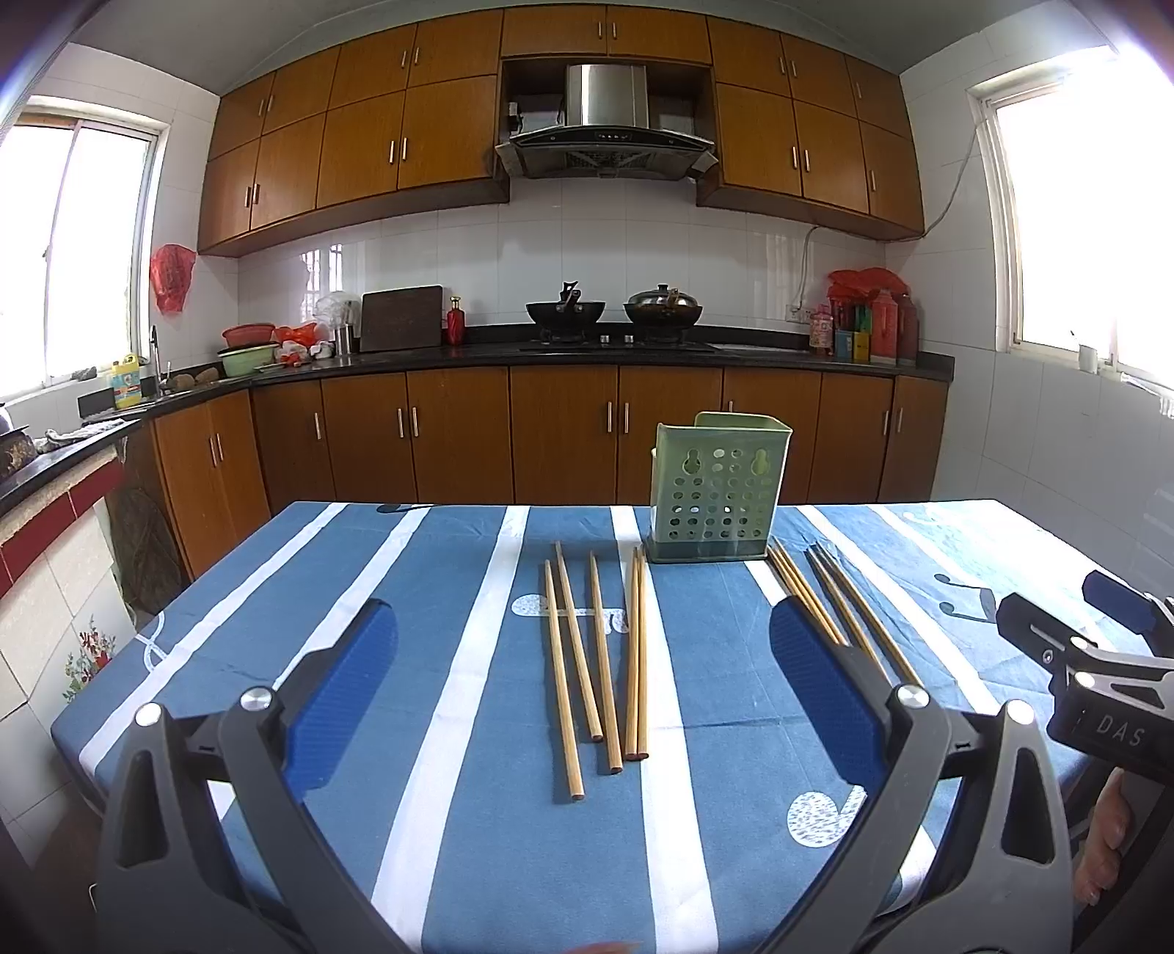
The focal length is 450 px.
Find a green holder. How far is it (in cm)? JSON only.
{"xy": [716, 488], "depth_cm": 42.5}
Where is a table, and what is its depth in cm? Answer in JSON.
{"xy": [368, 585], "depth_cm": 39.6}
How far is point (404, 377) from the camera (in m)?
1.51
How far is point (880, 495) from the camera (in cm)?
170.2
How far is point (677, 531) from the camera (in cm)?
44.4
